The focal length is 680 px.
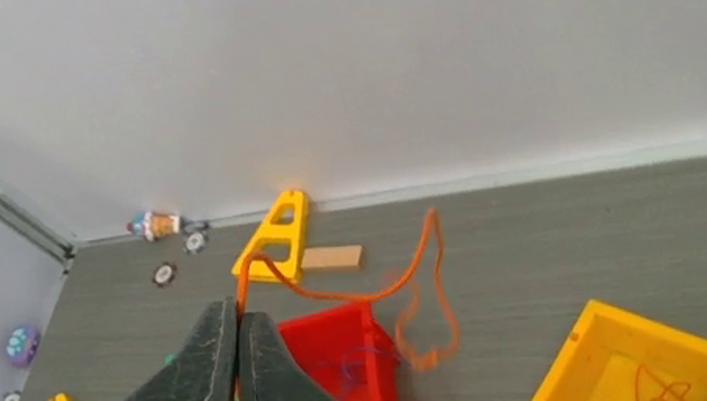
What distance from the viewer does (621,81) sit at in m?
0.657

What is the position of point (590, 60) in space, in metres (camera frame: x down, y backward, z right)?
(-0.122, -0.642, 0.205)

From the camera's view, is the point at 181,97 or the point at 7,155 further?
the point at 7,155

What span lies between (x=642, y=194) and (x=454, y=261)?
7.26 inches

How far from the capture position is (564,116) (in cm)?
69.8

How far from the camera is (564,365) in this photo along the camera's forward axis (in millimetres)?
539

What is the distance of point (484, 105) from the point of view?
0.701 m

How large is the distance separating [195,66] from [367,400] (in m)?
0.387

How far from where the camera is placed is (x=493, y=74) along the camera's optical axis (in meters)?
0.668

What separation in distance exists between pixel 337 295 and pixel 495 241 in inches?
6.87

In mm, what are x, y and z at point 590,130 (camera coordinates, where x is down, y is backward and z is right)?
(-67, -709, 228)

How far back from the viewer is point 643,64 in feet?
2.098

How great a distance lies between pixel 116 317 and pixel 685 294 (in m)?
0.681

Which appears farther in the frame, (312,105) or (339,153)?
(339,153)

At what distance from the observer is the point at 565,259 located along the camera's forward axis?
0.677 metres

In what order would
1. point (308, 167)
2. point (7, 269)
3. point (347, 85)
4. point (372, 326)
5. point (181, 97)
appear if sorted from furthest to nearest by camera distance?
point (7, 269) > point (308, 167) > point (181, 97) > point (347, 85) > point (372, 326)

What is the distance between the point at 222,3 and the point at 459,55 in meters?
0.226

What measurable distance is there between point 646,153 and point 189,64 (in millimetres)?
464

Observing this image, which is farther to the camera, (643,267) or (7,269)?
(7,269)

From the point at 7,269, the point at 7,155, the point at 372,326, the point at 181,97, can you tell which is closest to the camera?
the point at 372,326

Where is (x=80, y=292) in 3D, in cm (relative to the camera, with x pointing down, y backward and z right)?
(13.9, -97.1, -41.5)

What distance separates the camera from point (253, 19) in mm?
646

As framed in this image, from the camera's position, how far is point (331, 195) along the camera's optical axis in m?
0.857
